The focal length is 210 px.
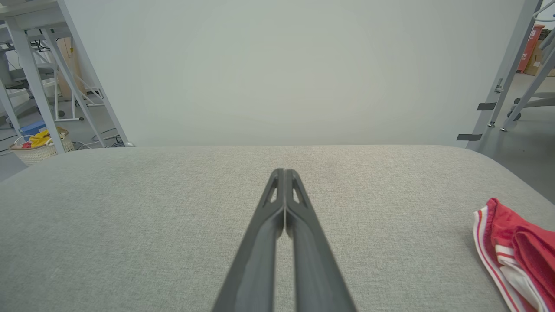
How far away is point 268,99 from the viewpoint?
0.632 meters

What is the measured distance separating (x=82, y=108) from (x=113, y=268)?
1.516m

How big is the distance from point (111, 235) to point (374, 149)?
46.2 centimetres

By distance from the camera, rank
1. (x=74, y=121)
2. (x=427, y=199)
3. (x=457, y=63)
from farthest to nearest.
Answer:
(x=74, y=121) → (x=457, y=63) → (x=427, y=199)

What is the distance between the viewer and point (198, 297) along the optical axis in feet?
0.678

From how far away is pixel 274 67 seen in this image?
0.581 metres

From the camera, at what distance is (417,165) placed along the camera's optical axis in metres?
0.368

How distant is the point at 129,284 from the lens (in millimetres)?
220

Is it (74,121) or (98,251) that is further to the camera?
(74,121)

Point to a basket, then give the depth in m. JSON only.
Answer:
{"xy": [40, 151], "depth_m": 1.149}

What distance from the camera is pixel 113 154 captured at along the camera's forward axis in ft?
1.629

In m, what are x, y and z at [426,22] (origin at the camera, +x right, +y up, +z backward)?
(0.343, 0.303, -0.468)

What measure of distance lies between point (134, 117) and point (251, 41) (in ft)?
1.698

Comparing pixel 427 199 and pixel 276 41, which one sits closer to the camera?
pixel 427 199

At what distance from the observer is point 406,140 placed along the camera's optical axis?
0.625 meters

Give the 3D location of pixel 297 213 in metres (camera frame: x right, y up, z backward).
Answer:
(0.008, -0.021, -0.076)

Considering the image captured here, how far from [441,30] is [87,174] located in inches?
32.49

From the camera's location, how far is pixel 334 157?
0.409 m

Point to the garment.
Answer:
(516, 247)
